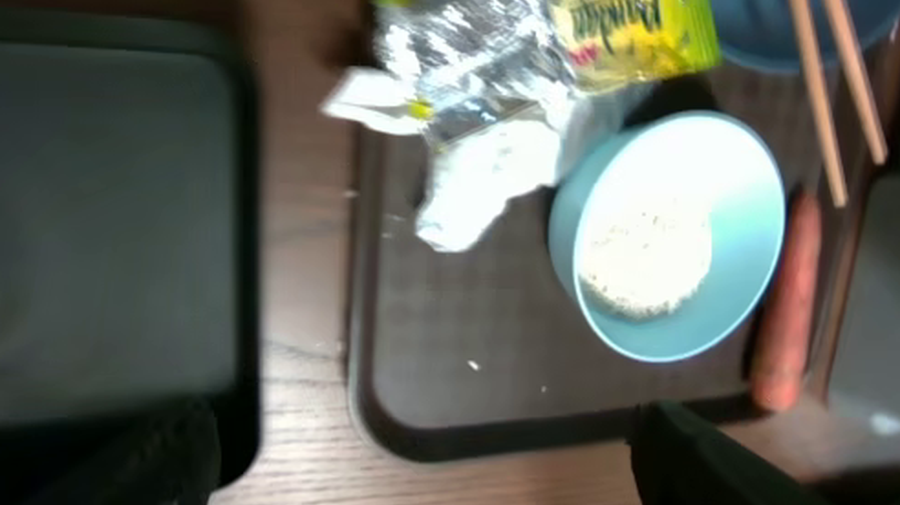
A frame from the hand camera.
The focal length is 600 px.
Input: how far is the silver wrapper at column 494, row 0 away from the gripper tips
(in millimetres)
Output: 184mm
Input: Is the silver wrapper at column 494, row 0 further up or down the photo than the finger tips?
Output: Up
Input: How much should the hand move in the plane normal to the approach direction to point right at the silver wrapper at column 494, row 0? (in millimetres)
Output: 28mm right, 47mm up
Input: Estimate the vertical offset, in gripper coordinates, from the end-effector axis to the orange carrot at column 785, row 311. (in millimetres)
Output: 131mm down
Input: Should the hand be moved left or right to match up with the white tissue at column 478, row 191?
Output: Right
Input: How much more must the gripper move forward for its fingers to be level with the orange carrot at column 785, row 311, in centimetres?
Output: 22.1cm
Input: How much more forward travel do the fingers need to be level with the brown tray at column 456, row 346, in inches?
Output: 7.0in
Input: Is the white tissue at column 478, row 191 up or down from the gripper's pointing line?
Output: Down
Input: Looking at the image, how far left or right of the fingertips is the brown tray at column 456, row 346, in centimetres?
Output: 1.7cm right
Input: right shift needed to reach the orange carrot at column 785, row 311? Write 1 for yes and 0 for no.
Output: 1
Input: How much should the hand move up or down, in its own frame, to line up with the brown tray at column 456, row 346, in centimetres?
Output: 12.2cm down
